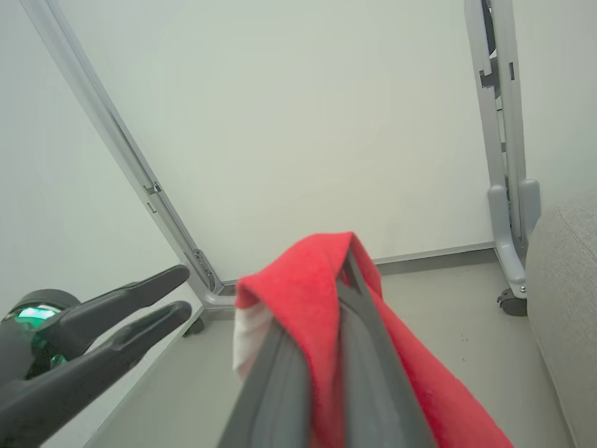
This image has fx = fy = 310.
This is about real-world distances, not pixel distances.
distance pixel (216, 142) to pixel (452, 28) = 0.638 m.
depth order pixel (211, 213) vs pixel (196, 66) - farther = Pixel (211, 213).
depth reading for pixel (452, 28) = 0.588 m.
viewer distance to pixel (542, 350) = 0.426 m.
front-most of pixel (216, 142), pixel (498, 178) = Pixel (498, 178).
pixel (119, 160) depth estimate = 0.882 m.
